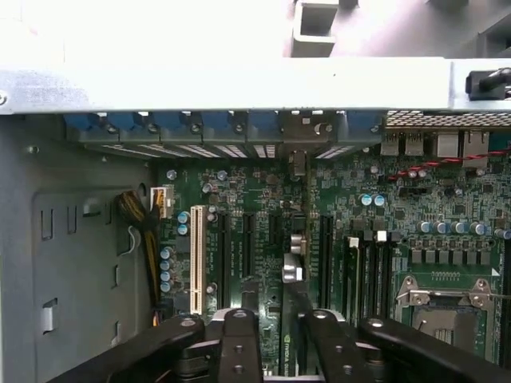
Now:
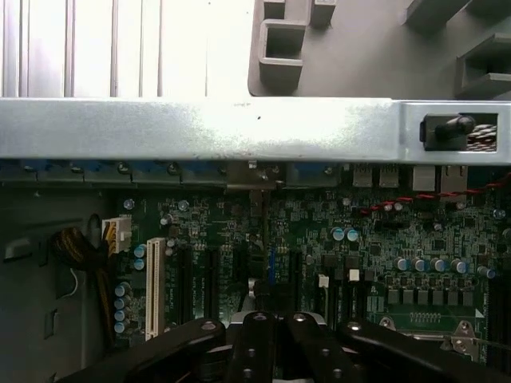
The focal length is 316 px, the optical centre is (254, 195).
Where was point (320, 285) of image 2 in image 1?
[351, 245]
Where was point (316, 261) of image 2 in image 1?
[345, 225]
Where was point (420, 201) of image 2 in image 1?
[442, 169]
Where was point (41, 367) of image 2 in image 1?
[109, 313]
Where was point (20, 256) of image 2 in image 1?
[93, 213]
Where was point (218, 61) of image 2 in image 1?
[251, 40]
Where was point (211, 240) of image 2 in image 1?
[248, 207]
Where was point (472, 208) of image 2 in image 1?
[490, 175]
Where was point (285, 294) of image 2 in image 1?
[317, 255]
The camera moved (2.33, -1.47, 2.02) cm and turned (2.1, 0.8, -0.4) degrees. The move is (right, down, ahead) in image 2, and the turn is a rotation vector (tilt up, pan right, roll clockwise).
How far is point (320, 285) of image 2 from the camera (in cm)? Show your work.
Match in image 1: (351, 245)
Lens distortion: small
With the camera's turn undone = (351, 245) rotated by (-2.1, -0.8, 0.4) degrees = (346, 257)
Shift in y = 257 - 285 = -28 px
Pixels from centre = 257 - 195 = 62 px
Depth = (focal length × move down - pixels from centre × move ahead) / shift = (316 × (-1.47) - 62 × 2.02) / (-28) = (-464.52 - 125.24) / (-28) = -589.76 / (-28) = 21.1 cm
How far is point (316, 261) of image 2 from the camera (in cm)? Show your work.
Match in image 1: (345, 225)
Lens distortion: small
With the camera's turn undone = (345, 225) rotated by (-2.1, -0.8, 0.4) degrees = (340, 237)
Shift in x = 340 - 316 = 24 px
Pixels from centre = 340 - 254 = 86 px
Depth = (focal length × move right - pixels from centre × move ahead) / shift = (316 × 2.33 - 86 × 2.02) / 24 = (736.28 - 173.72) / 24 = 562.56 / 24 = 23.4 cm
